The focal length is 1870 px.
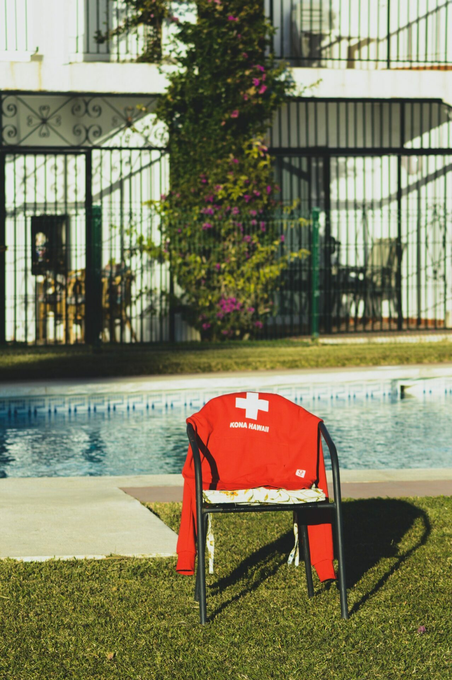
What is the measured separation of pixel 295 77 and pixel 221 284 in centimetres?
338

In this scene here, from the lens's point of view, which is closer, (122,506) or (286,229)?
(122,506)

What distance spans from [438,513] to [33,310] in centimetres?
1913

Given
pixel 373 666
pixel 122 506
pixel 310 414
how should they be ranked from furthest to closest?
pixel 122 506 > pixel 310 414 > pixel 373 666

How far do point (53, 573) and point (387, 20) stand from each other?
23.6m

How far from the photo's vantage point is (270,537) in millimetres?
9016

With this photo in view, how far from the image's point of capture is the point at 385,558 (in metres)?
8.37

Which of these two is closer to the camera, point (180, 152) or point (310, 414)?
point (310, 414)

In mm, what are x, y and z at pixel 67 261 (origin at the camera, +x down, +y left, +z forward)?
(-1164, 2359, 27828)

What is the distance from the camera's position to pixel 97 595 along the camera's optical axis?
733 centimetres

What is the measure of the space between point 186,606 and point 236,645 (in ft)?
2.66

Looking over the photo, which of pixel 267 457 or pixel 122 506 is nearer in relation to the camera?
pixel 267 457

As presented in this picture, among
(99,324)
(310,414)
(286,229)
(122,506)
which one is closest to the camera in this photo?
(310,414)

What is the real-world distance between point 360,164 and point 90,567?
25181 mm

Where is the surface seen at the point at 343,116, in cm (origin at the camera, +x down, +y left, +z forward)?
(-380, -200, 3194)

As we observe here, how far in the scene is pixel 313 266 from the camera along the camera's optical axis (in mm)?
27000

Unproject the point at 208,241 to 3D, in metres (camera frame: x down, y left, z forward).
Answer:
(-1.42, 0.25, 26.87)

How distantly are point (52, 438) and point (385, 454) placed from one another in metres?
3.06

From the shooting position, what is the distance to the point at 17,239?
2864cm

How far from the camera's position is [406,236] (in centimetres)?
3219

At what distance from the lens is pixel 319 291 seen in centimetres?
2937

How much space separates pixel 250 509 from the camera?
21.3 feet

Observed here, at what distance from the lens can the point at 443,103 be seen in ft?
96.3
